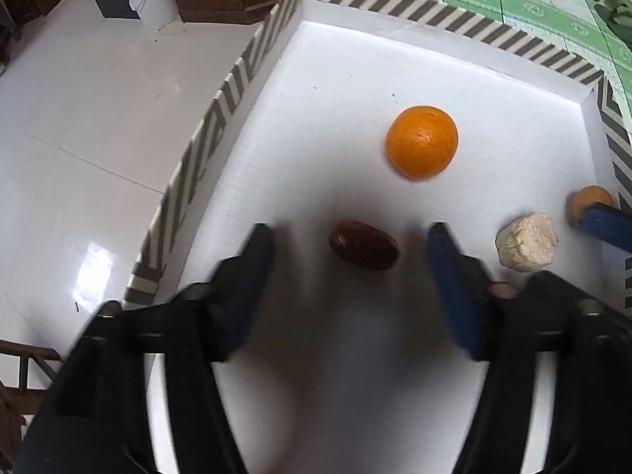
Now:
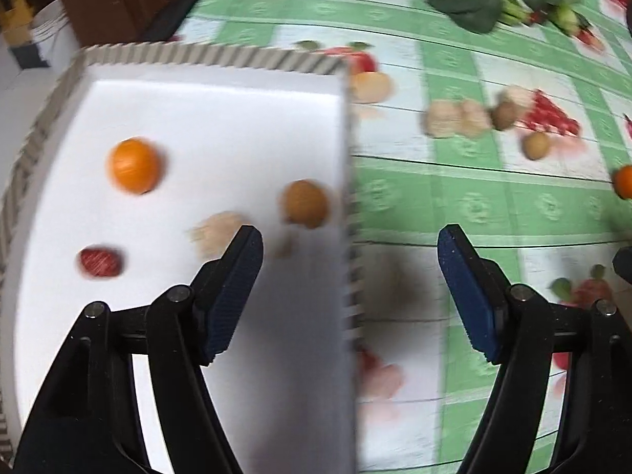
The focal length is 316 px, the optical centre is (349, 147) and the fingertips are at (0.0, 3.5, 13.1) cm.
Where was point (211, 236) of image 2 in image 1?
[535, 237]
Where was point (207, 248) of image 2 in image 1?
[532, 251]
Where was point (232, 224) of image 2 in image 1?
[549, 227]
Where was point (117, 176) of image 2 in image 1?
[398, 149]
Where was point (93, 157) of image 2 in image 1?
[325, 116]
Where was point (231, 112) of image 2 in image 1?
[498, 98]
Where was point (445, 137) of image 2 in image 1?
out of view
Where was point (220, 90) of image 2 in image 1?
[476, 70]
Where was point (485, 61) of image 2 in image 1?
out of view
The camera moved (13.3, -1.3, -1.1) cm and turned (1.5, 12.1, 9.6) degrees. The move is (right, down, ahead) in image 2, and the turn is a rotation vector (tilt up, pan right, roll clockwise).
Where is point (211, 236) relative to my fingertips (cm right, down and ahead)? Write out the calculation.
In image 1: (535, 237)
Lens distortion: too large to triangulate
Depth by eye ≈ 14.9 cm
Right of the camera ≈ -7.2 cm
Down from the camera ≈ 4.6 cm
From the fingertips = (right, down, depth) − fingertips = (-7.2, 4.6, 14.9) − (0.0, 3.5, 13.1) = (-7.2, 1.1, 1.8) cm
If I closed now, would that point be between the fingertips? no
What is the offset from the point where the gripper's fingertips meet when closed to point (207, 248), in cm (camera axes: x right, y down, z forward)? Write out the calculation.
In image 1: (532, 251)
Lens distortion: too large to triangulate
Depth by eye ≈ 14.6 cm
Right of the camera ≈ -7.4 cm
Down from the camera ≈ 5.2 cm
From the fingertips = (right, down, depth) − fingertips = (-7.4, 5.2, 14.6) − (0.0, 3.5, 13.1) = (-7.4, 1.7, 1.5) cm
If I closed now, would that point be between the fingertips? no
